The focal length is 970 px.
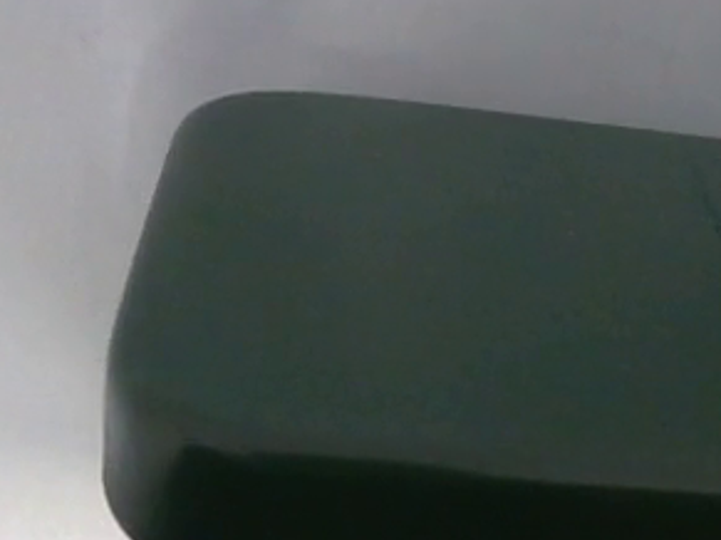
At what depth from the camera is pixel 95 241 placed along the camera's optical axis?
14.3cm

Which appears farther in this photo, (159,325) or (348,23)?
(348,23)

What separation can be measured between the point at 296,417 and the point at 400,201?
0.123ft

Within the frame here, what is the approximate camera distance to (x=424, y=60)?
13.8 centimetres

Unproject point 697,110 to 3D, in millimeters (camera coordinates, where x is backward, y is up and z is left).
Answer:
(-142, 23, -48)

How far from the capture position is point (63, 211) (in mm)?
142

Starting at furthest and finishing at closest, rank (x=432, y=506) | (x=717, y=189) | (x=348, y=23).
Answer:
(x=348, y=23) > (x=717, y=189) > (x=432, y=506)

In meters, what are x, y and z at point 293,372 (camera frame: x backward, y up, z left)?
(-0.071, -0.008, 0.005)

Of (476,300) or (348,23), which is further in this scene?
(348,23)

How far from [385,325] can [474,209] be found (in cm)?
2.6

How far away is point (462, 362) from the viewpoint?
7.5 cm

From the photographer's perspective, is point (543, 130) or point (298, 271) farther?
point (543, 130)

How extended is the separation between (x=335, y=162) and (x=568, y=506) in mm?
51

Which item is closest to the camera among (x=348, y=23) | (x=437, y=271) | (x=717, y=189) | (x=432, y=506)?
(x=432, y=506)

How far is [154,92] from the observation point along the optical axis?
0.450 feet

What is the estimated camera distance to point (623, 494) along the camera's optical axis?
2.62 inches

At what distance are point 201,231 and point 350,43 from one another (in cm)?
5.7

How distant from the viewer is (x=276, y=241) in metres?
0.088

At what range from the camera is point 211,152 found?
10.4cm

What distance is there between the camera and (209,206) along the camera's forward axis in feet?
0.304

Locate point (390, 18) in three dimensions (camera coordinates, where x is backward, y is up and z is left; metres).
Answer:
(-0.136, 0.034, -0.004)

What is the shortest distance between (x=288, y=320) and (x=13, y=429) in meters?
0.093

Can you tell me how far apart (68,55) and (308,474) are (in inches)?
3.54
